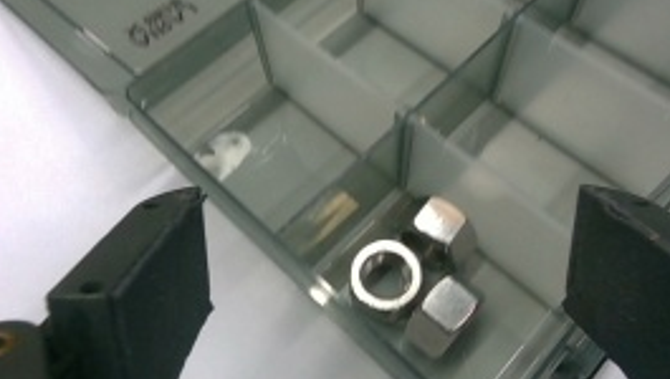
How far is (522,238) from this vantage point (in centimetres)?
14.4

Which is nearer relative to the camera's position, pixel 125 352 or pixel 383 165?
pixel 125 352

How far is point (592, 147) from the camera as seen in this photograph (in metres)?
0.17

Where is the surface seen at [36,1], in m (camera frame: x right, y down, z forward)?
(-0.125, -0.079, 0.230)

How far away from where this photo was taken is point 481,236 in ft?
0.53

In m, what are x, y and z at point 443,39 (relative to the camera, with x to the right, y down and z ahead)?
(0.038, -0.053, 0.190)

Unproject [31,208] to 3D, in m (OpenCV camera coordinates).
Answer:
(-0.104, 0.007, 0.189)

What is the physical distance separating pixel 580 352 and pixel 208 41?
13.4 centimetres

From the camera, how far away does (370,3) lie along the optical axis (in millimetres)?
207

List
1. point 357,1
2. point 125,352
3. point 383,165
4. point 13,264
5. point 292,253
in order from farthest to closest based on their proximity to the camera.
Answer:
point 357,1, point 13,264, point 383,165, point 292,253, point 125,352

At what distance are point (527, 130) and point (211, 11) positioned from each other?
13.3cm

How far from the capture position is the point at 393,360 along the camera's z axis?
121mm

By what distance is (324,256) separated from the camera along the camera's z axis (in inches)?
6.73

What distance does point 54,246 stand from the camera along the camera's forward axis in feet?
0.60

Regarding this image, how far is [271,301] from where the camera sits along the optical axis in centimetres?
16.9

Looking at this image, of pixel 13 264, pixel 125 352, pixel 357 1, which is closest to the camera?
pixel 125 352

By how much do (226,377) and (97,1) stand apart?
16.5cm

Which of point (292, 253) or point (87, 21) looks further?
point (87, 21)

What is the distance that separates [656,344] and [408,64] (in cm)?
14.7

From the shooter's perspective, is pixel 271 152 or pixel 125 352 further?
pixel 271 152

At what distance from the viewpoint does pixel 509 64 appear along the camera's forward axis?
0.570ft

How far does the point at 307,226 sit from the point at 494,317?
2.48 inches

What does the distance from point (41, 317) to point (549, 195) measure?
165 mm
